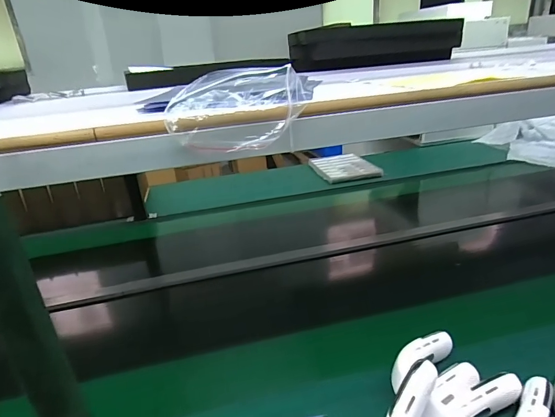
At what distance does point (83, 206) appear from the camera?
1393mm

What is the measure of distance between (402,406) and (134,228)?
1.178 m

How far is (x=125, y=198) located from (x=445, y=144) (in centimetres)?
154.0

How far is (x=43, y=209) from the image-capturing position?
4.375 ft

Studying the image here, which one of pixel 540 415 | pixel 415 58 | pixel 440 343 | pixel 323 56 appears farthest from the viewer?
pixel 415 58

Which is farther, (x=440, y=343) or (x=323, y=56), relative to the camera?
(x=323, y=56)

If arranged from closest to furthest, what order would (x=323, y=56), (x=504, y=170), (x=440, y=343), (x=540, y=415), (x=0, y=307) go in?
(x=0, y=307) < (x=540, y=415) < (x=440, y=343) < (x=323, y=56) < (x=504, y=170)

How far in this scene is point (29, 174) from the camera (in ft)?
1.398

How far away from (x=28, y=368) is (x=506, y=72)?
2.784 feet

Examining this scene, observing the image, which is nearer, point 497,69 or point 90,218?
point 497,69

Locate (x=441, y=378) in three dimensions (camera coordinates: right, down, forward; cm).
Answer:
(24.4, 25.3, 56.4)

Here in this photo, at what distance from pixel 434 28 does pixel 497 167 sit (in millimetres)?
1141

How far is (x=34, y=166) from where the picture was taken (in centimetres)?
42.7

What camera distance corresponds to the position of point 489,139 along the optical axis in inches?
77.31

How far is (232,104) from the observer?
0.462 meters

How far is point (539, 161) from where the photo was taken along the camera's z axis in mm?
1628

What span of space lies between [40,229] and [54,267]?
146mm

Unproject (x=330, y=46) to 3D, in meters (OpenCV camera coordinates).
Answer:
(0.137, -0.421, 0.986)

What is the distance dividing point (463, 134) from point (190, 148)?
1.800 metres

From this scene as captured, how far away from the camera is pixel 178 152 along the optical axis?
0.448 m

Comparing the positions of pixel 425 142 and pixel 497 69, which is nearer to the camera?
pixel 497 69

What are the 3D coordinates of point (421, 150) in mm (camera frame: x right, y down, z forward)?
(757, -307, 1986)

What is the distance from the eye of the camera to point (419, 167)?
6.699 feet
